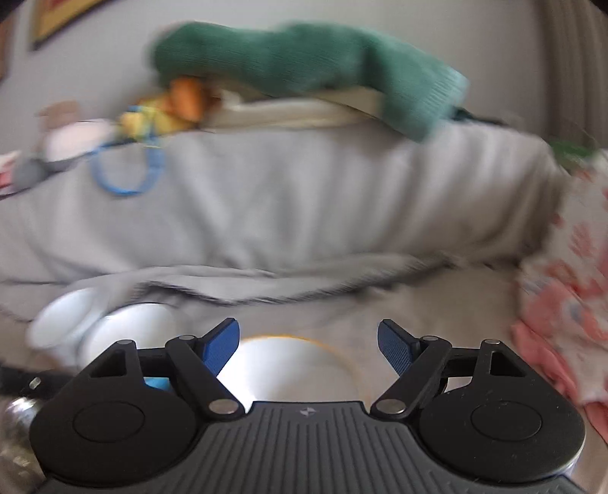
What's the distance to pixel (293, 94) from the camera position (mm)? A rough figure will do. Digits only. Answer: 388
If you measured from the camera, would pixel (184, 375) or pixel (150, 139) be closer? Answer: pixel (184, 375)
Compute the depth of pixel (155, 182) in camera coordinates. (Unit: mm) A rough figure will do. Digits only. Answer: 444
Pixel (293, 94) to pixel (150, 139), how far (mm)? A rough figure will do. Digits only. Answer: 264
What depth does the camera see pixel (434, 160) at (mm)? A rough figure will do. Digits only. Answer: 443
